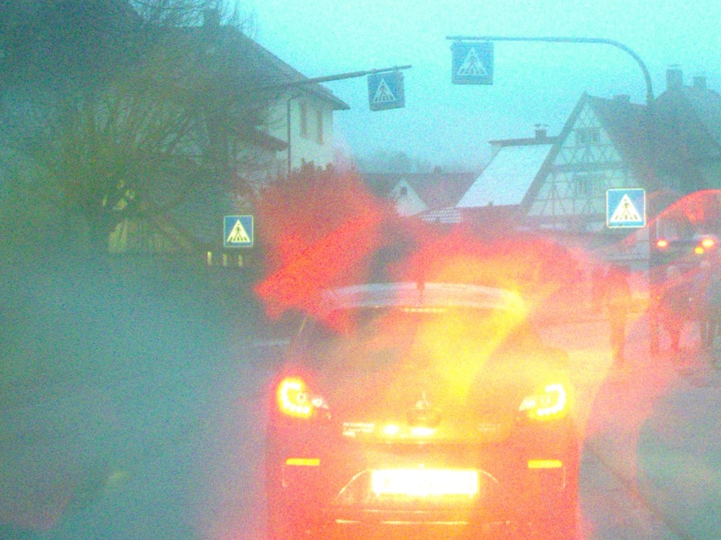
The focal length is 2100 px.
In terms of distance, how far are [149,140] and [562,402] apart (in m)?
32.9

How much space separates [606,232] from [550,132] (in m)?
2.23

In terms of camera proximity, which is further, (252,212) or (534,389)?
(252,212)

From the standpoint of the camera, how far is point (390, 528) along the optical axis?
9995 mm

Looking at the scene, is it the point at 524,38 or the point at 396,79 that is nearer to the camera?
the point at 524,38

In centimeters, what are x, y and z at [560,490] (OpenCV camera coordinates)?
(96, 106, 1009)

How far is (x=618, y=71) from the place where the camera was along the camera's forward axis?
40.8 m

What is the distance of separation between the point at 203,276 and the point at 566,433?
1603 inches

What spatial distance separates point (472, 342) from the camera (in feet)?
33.2

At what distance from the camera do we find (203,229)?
50.5 m

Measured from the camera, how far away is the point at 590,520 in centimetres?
1009

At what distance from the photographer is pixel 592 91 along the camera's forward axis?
4101cm

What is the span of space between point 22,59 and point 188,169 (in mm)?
24237

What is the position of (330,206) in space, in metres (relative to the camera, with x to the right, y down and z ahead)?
(-0.71, -1.53, 50.60)

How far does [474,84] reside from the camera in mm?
41263

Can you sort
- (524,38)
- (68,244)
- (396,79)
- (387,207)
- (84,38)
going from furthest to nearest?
(387,207) → (68,244) → (396,79) → (524,38) → (84,38)

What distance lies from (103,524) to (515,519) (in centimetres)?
356

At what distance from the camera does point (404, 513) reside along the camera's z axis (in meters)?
10.0

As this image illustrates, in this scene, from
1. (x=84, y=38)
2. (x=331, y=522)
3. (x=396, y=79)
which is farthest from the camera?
(x=396, y=79)

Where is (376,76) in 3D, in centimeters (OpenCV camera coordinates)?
(36, -448, 4893)

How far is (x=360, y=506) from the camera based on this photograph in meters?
10.0

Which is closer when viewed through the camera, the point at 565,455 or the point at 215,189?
the point at 565,455

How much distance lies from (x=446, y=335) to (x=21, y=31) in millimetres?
16685
